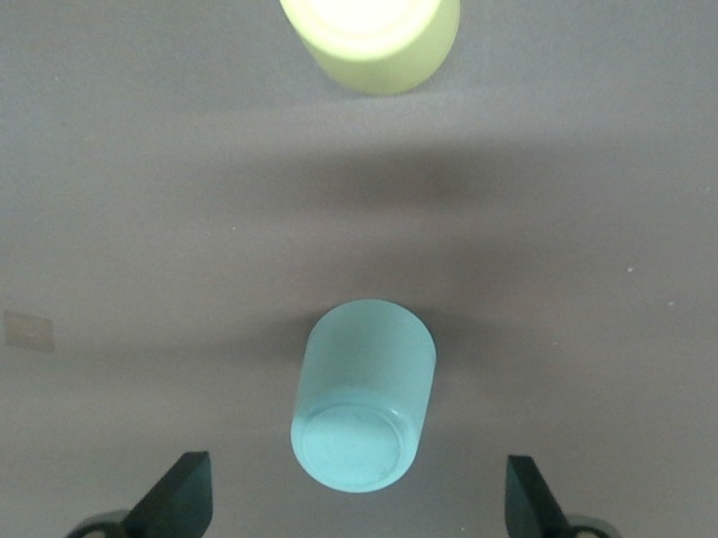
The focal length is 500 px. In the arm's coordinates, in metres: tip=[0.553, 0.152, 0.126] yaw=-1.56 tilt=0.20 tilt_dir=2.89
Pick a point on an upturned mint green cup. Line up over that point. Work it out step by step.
Upturned mint green cup: pixel (363, 393)
Spot straight below the gripper: (378, 378)
Error right in the image ≈ -0.006 m
Error up in the image ≈ -0.002 m
Image right, in the arm's axes = (cos(yaw), sin(yaw)) = (cos(-1.56), sin(-1.56)) = (0.011, -1.000)
Image up, in the arm's axes = (-sin(yaw), cos(yaw)) = (1.000, 0.011)
Move = error right × image right + error up × image up = -0.006 × (0.011, -1.000) + (-0.002) × (1.000, 0.011) = (-0.002, 0.006) m
Goal = tip + move = (0.553, 0.152) + (-0.002, 0.006) = (0.551, 0.158) m
Distance to move = √((-0.002)² + 0.006²) = 0.006 m
Lined up before the move (within 0.02 m)? 0.006 < 0.02, so yes
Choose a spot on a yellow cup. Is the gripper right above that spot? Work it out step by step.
Yellow cup: pixel (366, 23)
Spot straight below the gripper: (378, 378)
Error right in the image ≈ 0.000 m
Error up in the image ≈ 0.139 m
Image right, in the arm's axes = (cos(yaw), sin(yaw)) = (cos(-1.56), sin(-1.56)) = (0.011, -1.000)
Image up, in the arm's axes = (-sin(yaw), cos(yaw)) = (1.000, 0.011)
Move = error right × image right + error up × image up = 0.000 × (0.011, -1.000) + 0.139 × (1.000, 0.011) = (0.139, 0.002) m
Goal = tip + move = (0.553, 0.152) + (0.139, 0.002) = (0.692, 0.154) m
Distance to move = √(0.139² + 0.002²) = 0.139 m
Lined up (within 0.02 m)? 0.139 ≥ 0.02, so no
